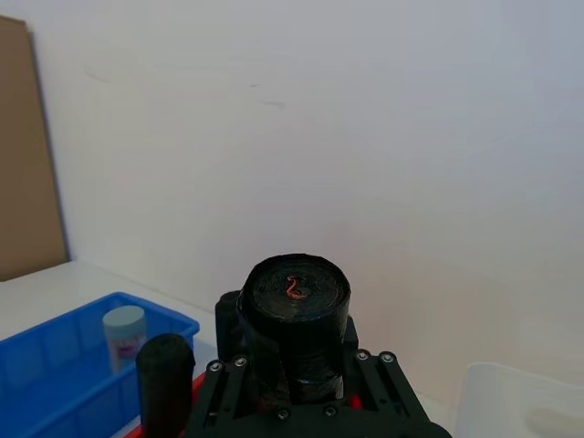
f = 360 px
### Please compare the spot at pixel <198, 174> and the spot at pixel <123, 318> and say which is nearer to the camera.
The nearer to the camera, of the spot at pixel <198, 174> and the spot at pixel <123, 318>, is the spot at pixel <123, 318>.

### distance from camera to the spot at pixel <173, 248> (inches)?
The depth at the spot at pixel <173, 248> is 25.1 inches.

### Estimate the distance from the camera to the spot at pixel <363, 81>. Give it in inches.
The distance between the camera and the spot at pixel <363, 81> comes out to 15.8 inches.

